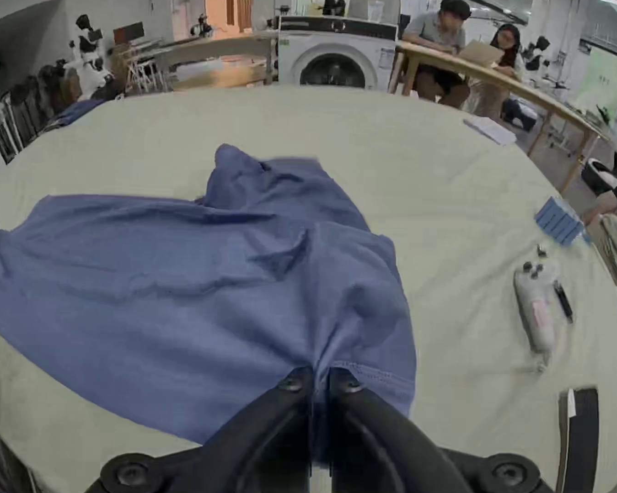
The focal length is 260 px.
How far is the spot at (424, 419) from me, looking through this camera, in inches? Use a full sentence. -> The spot at (424, 419) is at a depth of 7.0 inches.
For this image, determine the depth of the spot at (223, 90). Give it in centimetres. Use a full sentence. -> Looking through the camera, the spot at (223, 90) is about 79.1 centimetres away.
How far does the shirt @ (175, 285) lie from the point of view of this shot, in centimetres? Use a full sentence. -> In this image, the depth of the shirt @ (175, 285) is roughly 22.4 centimetres.
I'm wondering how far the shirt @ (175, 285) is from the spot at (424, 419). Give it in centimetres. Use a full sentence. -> The distance of the spot at (424, 419) from the shirt @ (175, 285) is about 25.7 centimetres.
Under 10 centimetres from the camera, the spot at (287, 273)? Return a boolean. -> False
